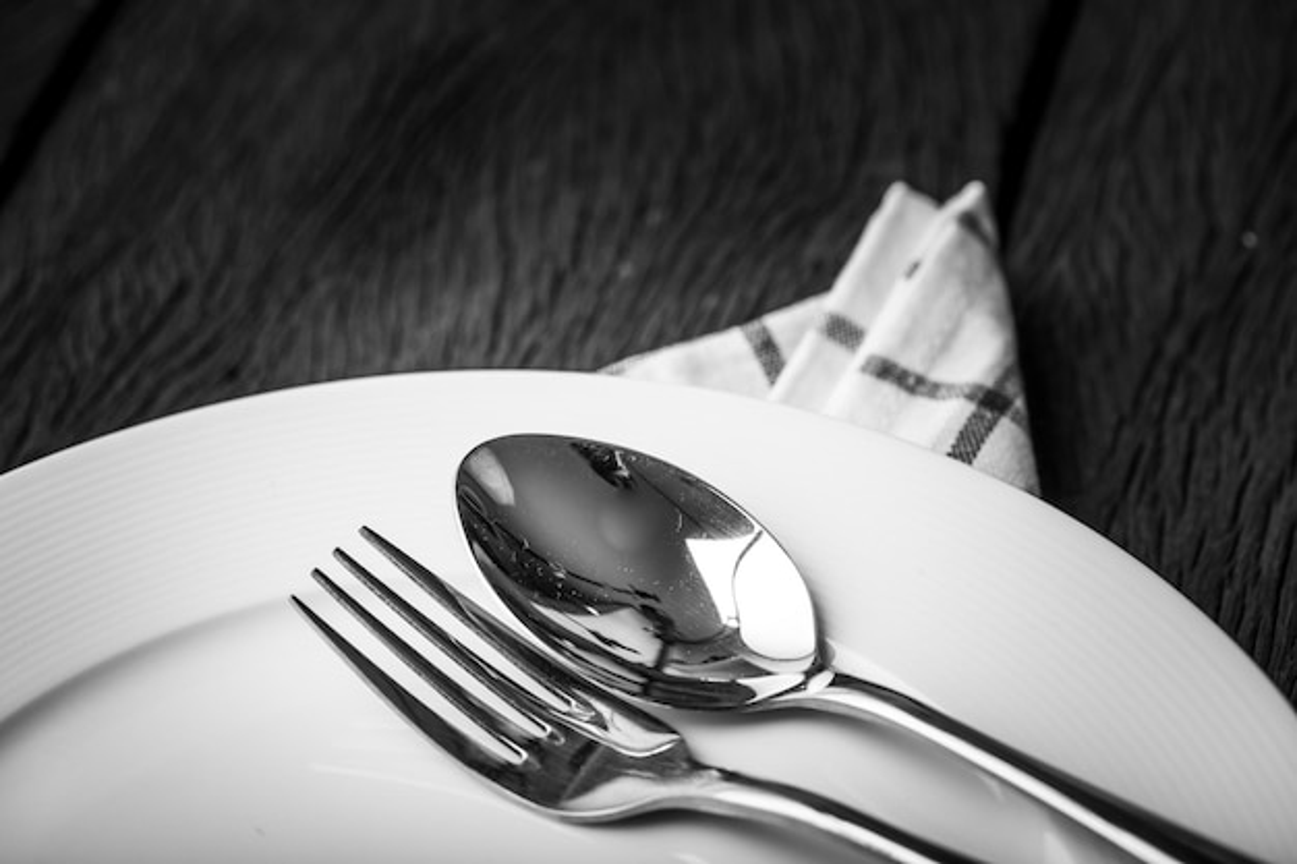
The real-world length of the fork tine at pixel (494, 637) comes to approximately 47 mm.
Measured from the camera, the checkered napkin at pixel (891, 340) is 511 mm away.
The distance between the lens and the fork tine at pixel (494, 637) is 413 mm.
